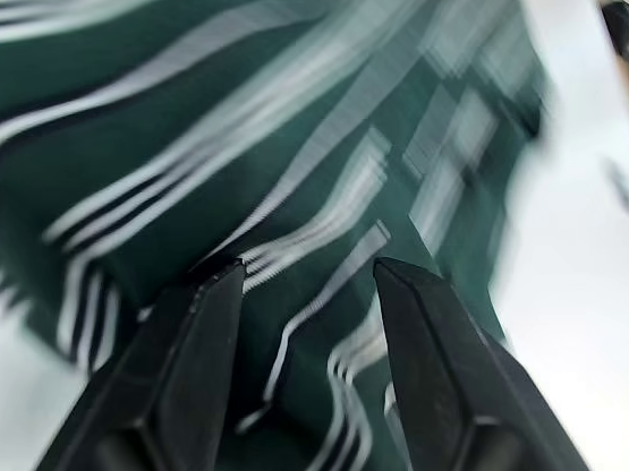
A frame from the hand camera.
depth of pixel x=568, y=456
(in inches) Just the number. 1.9
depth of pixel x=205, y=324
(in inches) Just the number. 2.6
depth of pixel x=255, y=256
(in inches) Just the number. 4.1
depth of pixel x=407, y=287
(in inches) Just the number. 2.9
